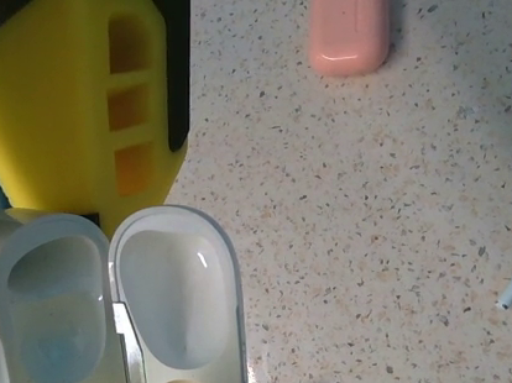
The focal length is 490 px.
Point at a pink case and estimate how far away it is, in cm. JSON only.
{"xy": [350, 27], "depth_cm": 26.0}
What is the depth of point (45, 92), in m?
0.080
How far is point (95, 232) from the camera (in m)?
0.086
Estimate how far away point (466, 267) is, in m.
0.238
